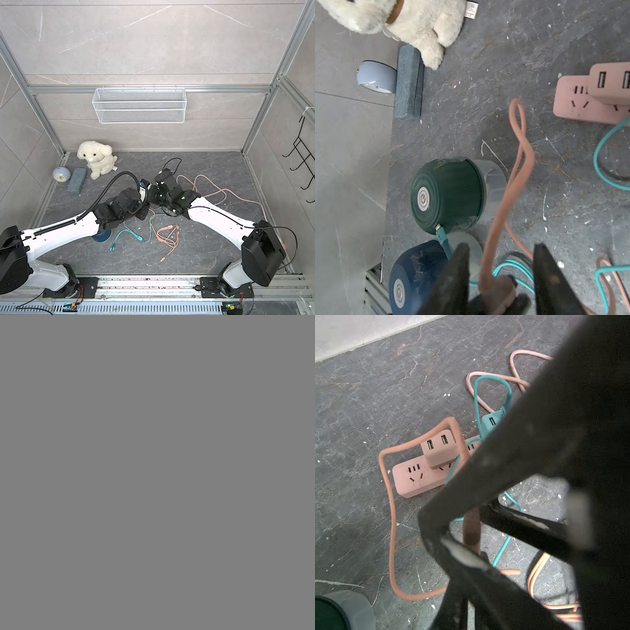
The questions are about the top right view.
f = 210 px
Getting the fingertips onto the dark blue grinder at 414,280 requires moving 4.2 inches left, 6.7 inches down and 3.5 inches forward.
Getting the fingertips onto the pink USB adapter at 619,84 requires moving 3.4 inches right, 1.8 inches up and 3.9 inches forward.
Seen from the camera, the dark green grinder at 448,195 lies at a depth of 9.2 inches.
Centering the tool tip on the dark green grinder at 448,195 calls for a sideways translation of 2.5 inches left.
